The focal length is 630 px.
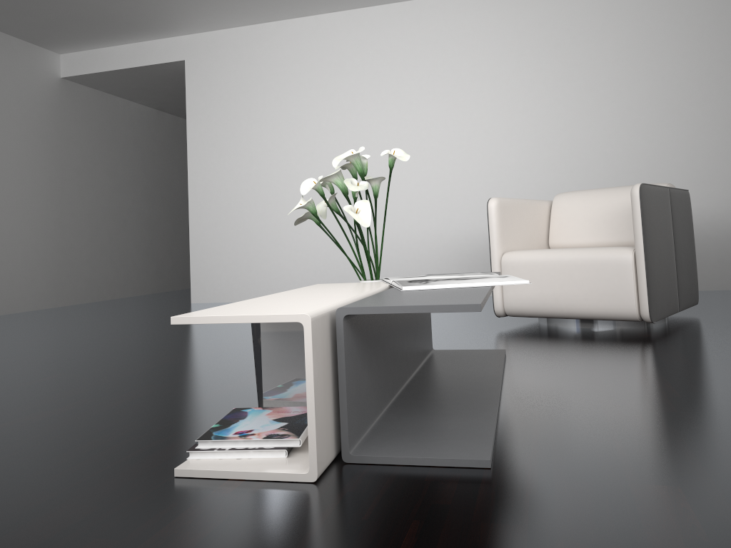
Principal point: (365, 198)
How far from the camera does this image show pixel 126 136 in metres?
7.22

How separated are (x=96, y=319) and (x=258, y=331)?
3.49 m

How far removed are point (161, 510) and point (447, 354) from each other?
4.73 feet

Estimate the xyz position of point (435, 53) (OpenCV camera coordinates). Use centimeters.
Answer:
(59, -121, 524)

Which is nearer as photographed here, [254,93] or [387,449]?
[387,449]

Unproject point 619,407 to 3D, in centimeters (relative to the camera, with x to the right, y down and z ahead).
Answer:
(65, 53, 160)

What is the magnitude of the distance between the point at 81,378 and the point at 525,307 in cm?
197

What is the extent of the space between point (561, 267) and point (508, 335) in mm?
408

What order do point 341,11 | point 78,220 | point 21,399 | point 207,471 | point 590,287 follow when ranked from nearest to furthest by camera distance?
point 207,471
point 21,399
point 590,287
point 341,11
point 78,220

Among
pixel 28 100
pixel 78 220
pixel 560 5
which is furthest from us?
pixel 78 220

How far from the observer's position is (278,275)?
550 cm

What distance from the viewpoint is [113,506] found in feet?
3.65

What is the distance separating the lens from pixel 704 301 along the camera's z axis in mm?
3894

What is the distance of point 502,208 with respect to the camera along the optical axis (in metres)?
3.22

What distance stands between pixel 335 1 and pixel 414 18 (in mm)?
676

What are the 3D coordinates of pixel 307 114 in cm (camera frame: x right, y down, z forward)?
(-51, -74, 552)

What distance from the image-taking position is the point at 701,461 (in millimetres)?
1197

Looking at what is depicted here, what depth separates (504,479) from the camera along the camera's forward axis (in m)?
1.15

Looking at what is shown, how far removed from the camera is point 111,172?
6924mm

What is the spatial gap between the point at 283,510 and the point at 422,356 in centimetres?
122

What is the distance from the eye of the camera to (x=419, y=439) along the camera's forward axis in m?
1.36

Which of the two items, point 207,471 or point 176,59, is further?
point 176,59
